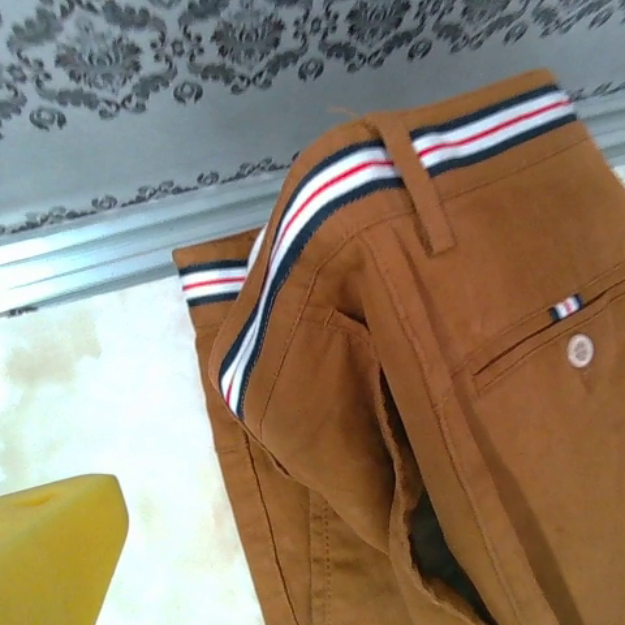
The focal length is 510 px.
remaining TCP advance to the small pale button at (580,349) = 5 inches
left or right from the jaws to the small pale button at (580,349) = right
